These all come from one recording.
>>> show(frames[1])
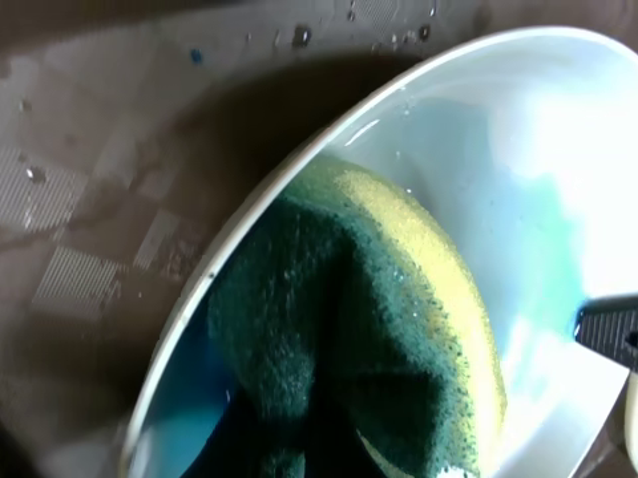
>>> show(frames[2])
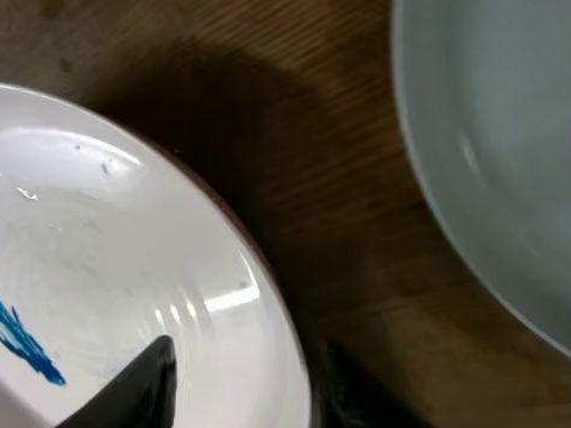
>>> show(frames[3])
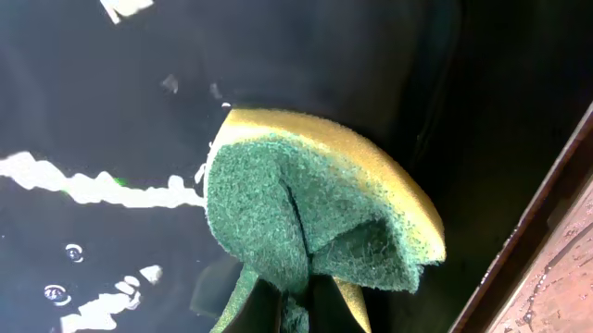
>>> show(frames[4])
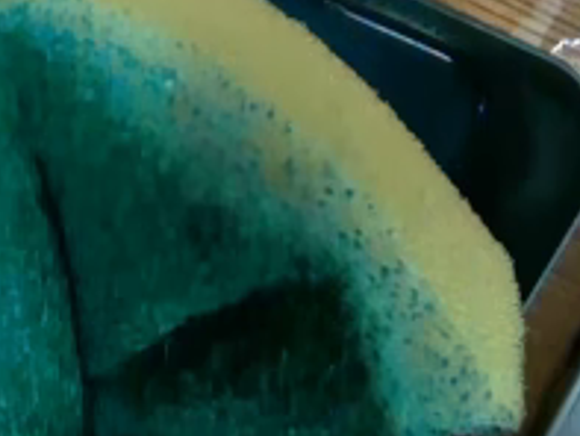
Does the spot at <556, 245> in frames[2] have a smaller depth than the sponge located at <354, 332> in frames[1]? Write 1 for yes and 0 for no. 0
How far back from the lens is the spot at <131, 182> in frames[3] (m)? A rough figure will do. Approx. 0.10 m.
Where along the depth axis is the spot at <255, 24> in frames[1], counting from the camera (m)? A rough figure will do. Approx. 0.07 m.
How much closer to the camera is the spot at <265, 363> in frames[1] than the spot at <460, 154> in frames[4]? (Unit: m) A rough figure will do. 0.18 m.
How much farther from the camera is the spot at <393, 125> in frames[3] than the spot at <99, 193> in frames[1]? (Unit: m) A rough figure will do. 0.03 m.
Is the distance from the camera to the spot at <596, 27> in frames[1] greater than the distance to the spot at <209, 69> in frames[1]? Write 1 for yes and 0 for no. 1
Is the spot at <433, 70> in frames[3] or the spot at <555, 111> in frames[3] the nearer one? The spot at <555, 111> in frames[3].
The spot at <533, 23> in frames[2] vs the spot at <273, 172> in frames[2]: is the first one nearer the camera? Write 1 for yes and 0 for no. 1
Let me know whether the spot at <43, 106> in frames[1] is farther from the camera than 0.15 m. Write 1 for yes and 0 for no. 0
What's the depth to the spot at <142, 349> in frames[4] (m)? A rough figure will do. Approx. 0.08 m.
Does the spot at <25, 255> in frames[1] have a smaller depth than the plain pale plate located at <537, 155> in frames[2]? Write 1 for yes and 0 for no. 1
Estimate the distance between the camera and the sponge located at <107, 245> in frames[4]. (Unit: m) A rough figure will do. Approx. 0.07 m.
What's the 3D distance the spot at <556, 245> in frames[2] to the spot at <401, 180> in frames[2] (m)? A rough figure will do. Approx. 0.04 m.
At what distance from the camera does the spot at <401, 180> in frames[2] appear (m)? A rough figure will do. Approx. 0.12 m.
